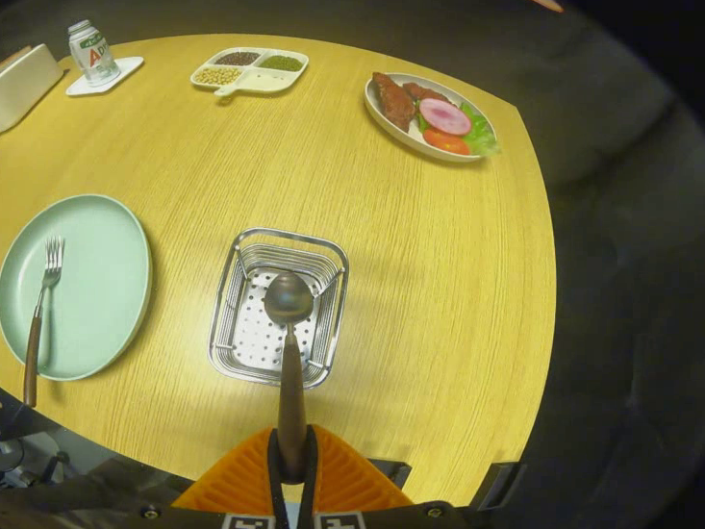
> Hey, which is nearer the camera, the spot at x=338, y=180 or the spot at x=164, y=291?
The spot at x=164, y=291.
> Hey, which is nearer the camera, the spot at x=465, y=300 or the spot at x=230, y=382?
The spot at x=230, y=382.
> Kindly provide the distance between the spot at x=63, y=258 and the spot at x=164, y=291. Use cm.
14 centimeters.
